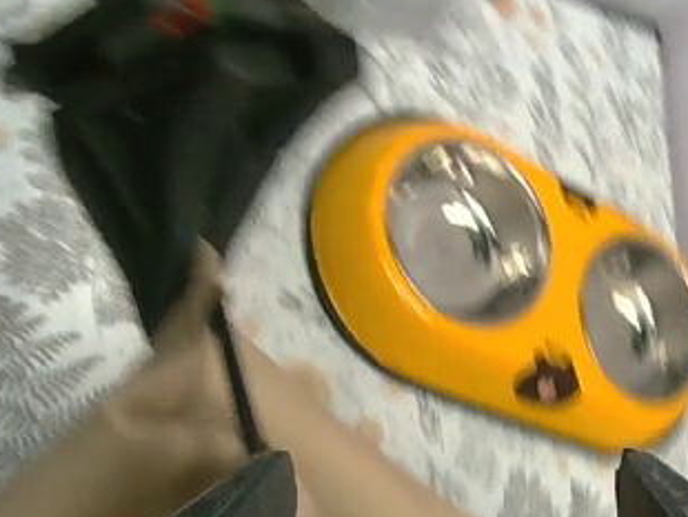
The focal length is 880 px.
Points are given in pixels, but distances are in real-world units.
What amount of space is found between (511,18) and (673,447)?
1.280ft

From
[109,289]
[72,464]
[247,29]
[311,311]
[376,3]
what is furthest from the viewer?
[311,311]

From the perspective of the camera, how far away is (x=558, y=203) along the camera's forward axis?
2.159 feet

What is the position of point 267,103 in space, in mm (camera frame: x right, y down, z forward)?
(-22, -46, 273)

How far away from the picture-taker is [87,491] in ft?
0.885

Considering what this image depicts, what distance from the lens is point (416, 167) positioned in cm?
62.3

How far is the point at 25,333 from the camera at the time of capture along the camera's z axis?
1.672 feet

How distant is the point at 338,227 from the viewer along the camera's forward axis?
1.961 feet

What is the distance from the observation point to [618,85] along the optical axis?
0.797 meters

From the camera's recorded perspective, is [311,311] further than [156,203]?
Yes

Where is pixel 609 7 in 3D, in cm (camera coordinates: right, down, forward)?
(25.0, -23.6, 82.4)

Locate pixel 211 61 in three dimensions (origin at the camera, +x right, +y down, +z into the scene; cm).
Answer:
(-3.4, -5.1, 24.3)

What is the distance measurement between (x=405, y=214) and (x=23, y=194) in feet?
0.813

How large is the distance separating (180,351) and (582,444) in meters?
0.461

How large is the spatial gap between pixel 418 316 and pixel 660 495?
467 mm

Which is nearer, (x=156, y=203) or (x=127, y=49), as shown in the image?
(x=127, y=49)

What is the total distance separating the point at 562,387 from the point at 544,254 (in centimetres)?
9.9

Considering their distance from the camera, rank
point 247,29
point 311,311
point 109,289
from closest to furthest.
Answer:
point 247,29
point 109,289
point 311,311

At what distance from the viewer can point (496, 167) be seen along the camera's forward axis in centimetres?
64.1

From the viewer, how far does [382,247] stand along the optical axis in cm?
57.9

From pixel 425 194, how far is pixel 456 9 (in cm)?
41.9

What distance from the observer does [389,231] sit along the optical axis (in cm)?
58.9
